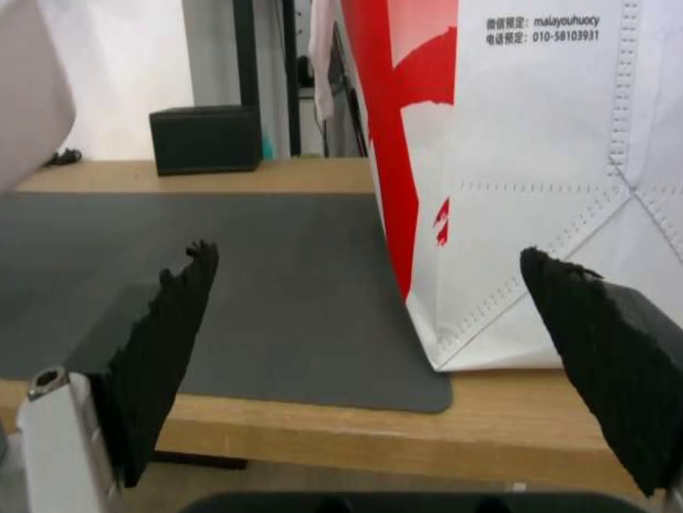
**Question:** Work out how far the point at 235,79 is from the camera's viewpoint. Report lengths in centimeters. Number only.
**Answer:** 109.8

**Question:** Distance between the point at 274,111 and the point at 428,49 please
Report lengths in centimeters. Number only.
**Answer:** 124.4

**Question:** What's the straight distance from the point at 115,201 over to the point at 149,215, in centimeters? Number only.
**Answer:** 10.8

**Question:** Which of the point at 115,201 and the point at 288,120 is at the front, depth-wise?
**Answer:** point at 115,201

